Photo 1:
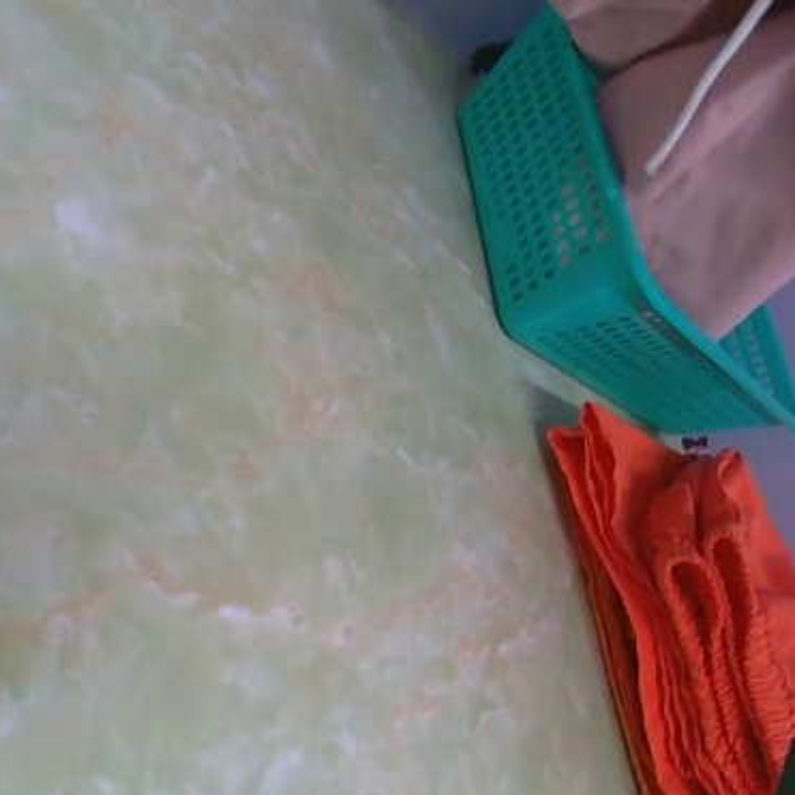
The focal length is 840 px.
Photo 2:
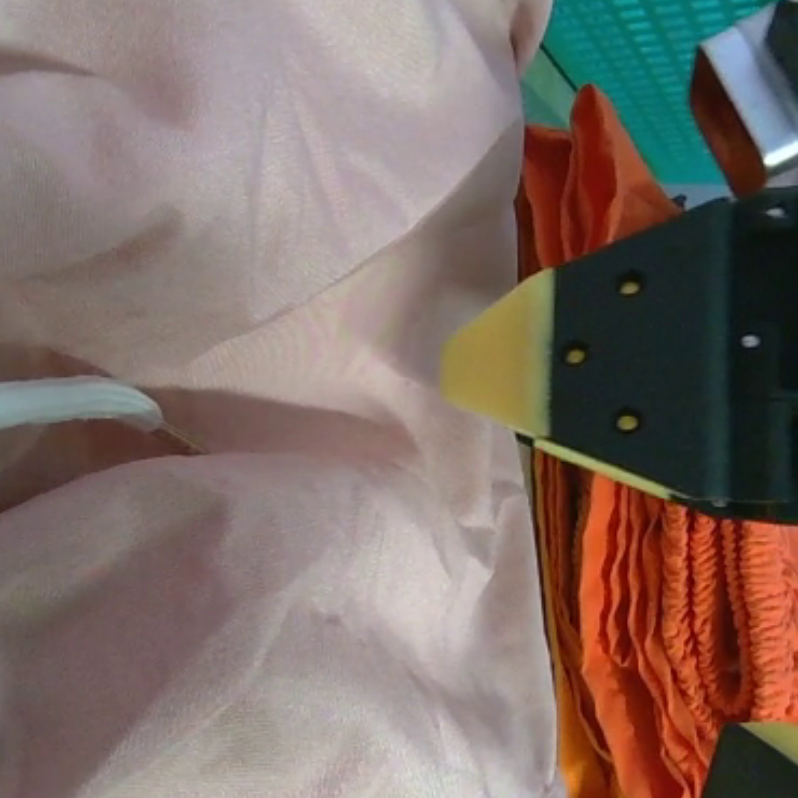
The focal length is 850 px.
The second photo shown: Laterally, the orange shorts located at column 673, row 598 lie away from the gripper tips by 14 cm to the right.
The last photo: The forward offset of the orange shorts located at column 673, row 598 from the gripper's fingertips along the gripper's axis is 17 cm.
